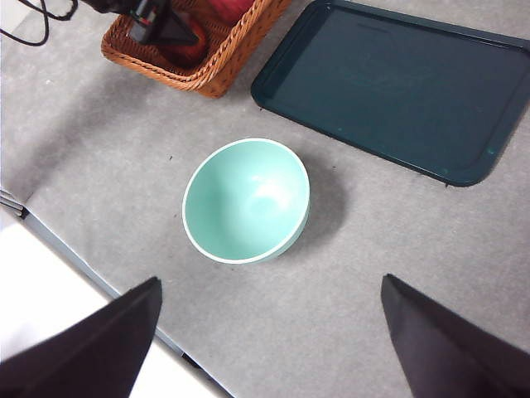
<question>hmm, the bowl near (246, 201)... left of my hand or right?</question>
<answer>left</answer>
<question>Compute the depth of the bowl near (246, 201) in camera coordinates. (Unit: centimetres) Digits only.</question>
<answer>38.7</answer>
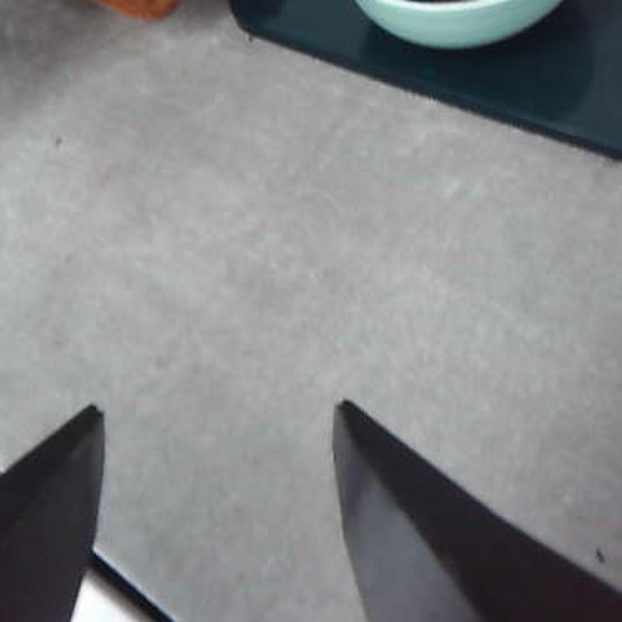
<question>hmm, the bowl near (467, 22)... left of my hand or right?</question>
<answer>right</answer>
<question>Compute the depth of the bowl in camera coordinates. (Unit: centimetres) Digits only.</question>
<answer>30.8</answer>
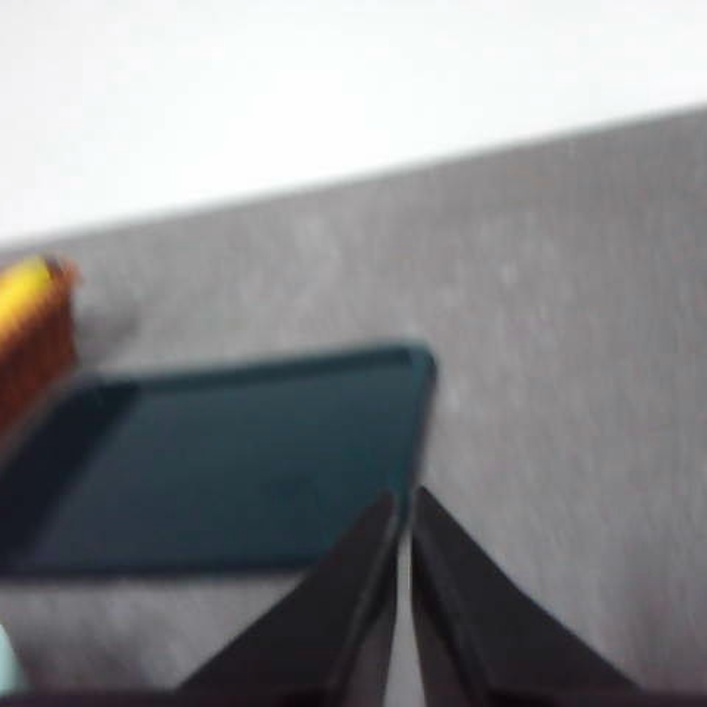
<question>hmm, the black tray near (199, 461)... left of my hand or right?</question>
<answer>left</answer>
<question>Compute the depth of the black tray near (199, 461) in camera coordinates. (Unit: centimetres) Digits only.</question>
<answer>36.9</answer>
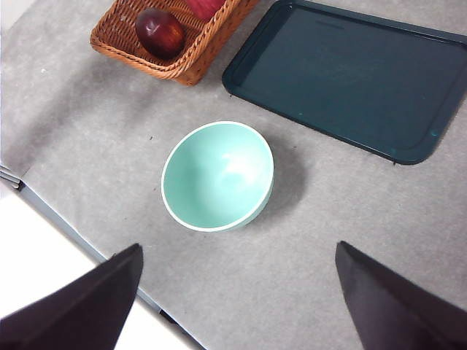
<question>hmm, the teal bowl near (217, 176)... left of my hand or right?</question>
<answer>left</answer>
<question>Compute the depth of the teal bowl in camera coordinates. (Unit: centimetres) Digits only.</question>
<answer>38.7</answer>
